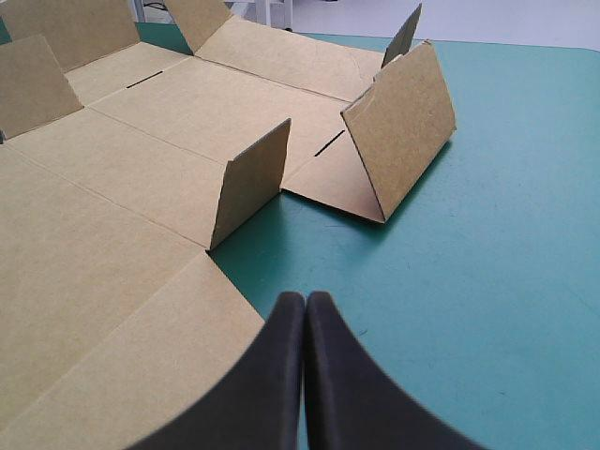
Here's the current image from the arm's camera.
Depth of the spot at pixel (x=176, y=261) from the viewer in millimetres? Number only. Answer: 354
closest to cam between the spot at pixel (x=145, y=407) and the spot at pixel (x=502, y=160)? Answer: spot at pixel (x=145, y=407)
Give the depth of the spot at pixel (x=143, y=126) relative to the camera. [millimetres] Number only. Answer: 502
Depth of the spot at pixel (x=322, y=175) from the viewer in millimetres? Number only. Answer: 440
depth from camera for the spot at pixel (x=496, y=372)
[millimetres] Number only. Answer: 289
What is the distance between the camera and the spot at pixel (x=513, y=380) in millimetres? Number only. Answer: 286
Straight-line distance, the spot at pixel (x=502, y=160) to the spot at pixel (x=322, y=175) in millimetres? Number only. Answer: 183
